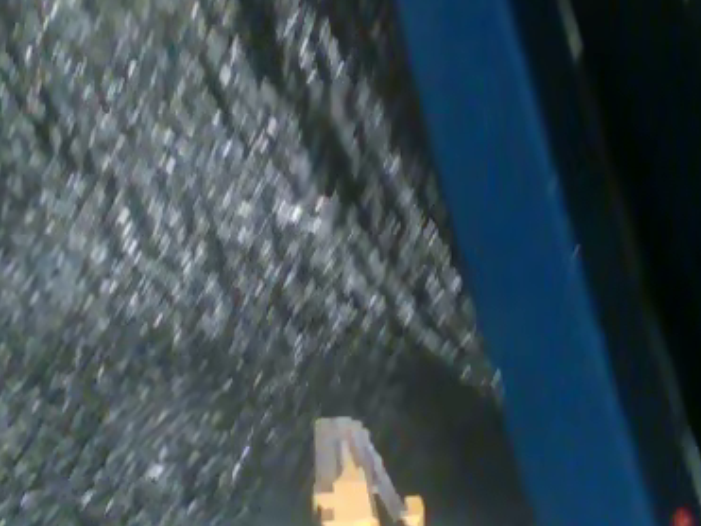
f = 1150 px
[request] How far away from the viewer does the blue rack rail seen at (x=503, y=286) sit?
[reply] ~498 mm
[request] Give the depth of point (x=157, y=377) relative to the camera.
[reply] ~441 mm
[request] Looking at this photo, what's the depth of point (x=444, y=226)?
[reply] ~483 mm
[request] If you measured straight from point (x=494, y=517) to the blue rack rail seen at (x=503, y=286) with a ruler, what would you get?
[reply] ~99 mm
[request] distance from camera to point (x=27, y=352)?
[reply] ~426 mm
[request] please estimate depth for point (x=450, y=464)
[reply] ~470 mm
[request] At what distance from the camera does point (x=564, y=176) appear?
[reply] ~518 mm
